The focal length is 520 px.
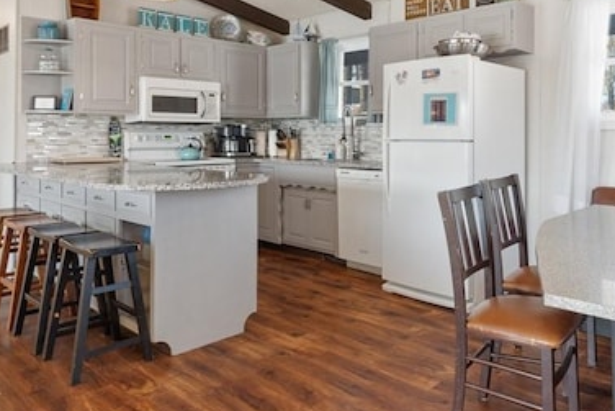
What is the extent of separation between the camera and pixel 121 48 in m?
4.91

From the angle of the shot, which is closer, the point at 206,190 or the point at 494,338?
the point at 494,338

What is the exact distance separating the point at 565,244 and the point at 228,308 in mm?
1987

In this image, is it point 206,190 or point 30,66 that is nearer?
point 206,190

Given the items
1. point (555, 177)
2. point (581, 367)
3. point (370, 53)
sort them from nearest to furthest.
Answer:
point (581, 367), point (555, 177), point (370, 53)

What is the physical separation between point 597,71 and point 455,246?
2.03 metres

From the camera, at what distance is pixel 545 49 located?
3452 mm

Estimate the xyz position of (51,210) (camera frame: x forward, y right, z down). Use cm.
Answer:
(406, -179, 1)

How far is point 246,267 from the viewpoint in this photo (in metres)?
3.13

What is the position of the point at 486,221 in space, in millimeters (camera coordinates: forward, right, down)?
(2174, 779, 72)

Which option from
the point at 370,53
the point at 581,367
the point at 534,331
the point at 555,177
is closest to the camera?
the point at 534,331

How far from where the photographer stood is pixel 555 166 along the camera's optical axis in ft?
11.1

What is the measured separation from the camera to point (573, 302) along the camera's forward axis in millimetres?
1146

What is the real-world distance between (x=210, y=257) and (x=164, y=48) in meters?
2.96

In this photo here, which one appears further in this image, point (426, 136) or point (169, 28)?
point (169, 28)

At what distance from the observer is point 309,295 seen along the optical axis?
3.85 m

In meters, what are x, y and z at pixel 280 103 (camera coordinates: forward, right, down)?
(5.64, -0.27, -1.10)

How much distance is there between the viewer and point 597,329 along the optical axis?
2828mm

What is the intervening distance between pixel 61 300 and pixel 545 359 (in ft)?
7.70

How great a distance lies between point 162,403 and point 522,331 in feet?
5.09

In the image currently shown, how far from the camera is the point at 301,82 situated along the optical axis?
17.6 ft

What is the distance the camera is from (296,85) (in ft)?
17.7

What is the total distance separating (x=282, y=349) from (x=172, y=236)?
0.83 metres
